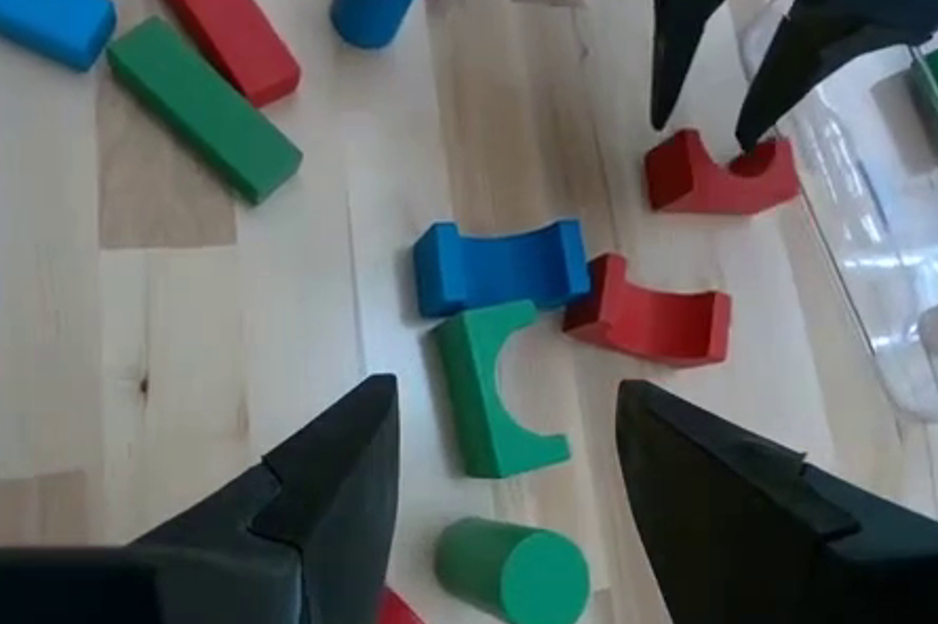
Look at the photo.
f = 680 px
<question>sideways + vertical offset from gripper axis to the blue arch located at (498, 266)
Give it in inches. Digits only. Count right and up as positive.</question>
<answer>[0.2, -1.3]</answer>
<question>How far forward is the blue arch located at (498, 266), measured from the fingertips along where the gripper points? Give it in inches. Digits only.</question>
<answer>6.4</answer>
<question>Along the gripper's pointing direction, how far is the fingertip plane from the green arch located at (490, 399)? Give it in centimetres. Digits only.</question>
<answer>11.4</answer>
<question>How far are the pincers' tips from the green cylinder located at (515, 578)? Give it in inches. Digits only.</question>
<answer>4.3</answer>
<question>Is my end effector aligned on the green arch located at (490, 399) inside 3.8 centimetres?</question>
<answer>Nope</answer>
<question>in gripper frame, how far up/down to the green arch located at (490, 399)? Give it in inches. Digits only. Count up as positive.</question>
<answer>-2.6</answer>
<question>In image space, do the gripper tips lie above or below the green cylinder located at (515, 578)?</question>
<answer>Above</answer>
